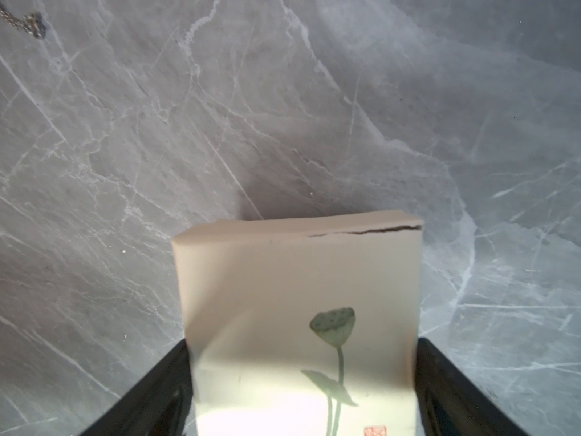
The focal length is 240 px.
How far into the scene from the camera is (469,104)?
0.12 metres

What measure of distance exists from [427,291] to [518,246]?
5.6 centimetres

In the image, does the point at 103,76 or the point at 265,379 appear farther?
the point at 103,76

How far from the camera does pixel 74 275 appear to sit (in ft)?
0.52

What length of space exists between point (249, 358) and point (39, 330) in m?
0.17

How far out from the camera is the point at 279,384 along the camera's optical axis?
8.5cm

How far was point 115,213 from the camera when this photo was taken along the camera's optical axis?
0.485ft

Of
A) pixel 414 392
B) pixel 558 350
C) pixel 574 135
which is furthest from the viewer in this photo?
pixel 558 350

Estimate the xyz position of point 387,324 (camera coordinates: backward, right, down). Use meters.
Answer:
(-0.082, 0.033, 0.034)

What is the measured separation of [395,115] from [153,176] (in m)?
0.14

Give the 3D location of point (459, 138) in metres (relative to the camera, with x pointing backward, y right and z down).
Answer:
(-0.125, 0.091, -0.040)

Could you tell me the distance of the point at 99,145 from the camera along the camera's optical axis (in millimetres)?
141

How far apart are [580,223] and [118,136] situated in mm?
262

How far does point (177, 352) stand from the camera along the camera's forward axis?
0.09 meters

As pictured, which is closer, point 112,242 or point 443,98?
point 443,98

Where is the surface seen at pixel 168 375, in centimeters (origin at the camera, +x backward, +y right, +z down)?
(-8.0, -3.8, 4.6)

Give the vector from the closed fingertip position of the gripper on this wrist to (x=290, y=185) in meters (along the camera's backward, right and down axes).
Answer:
(-0.041, -0.006, -0.066)

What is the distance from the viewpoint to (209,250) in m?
0.08

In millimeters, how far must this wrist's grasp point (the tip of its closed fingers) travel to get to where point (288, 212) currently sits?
68

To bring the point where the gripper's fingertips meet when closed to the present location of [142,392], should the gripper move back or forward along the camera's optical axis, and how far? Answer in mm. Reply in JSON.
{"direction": "back", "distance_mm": 24}

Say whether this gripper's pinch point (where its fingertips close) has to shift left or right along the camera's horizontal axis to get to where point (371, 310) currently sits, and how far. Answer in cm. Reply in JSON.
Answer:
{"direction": "right", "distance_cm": 2.1}

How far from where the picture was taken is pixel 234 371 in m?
0.09

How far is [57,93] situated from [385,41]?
17.6 centimetres

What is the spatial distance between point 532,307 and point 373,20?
176mm

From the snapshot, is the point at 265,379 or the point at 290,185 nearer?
the point at 265,379

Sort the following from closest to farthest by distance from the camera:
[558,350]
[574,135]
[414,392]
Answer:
[414,392], [574,135], [558,350]

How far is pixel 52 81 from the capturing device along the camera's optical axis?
0.14 metres
